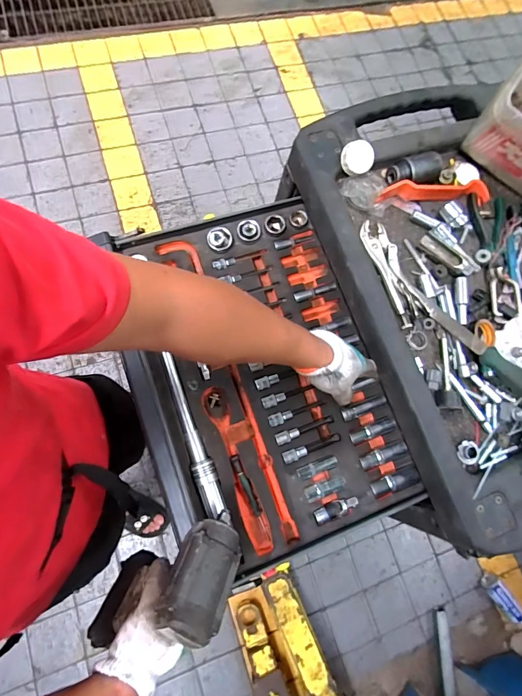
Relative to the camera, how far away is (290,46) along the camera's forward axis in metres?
1.835

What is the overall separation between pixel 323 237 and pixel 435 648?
5.291ft

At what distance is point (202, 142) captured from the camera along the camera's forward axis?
66.75 inches

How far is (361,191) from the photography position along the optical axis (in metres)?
0.617

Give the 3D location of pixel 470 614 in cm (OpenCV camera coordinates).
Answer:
(78.8, 100.2, 141.9)

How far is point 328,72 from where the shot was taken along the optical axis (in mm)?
1859

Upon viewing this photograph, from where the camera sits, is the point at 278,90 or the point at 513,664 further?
the point at 278,90

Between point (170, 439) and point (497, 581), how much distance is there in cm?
154.8

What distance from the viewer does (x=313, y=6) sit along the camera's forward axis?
195.8 centimetres

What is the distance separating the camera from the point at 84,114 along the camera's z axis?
1.703 meters

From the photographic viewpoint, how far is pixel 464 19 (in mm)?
2055

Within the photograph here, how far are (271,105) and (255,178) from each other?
410 mm

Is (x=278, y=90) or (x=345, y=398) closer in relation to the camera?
(x=345, y=398)

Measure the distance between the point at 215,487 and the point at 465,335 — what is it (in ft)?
1.405

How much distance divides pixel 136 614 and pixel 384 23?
2684 millimetres

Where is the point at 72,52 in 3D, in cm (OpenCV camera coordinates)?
(-87.7, -137.3, 175.2)

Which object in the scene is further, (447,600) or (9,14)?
(9,14)

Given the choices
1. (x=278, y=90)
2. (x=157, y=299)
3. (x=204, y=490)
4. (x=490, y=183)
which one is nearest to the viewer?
(x=157, y=299)

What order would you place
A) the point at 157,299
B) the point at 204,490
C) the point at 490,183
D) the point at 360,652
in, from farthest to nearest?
the point at 360,652 → the point at 490,183 → the point at 204,490 → the point at 157,299

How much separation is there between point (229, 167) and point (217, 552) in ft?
5.369

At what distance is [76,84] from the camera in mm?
1755

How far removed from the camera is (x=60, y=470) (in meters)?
0.418

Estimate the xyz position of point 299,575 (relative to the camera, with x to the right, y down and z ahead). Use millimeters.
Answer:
(139, 812, 1348)
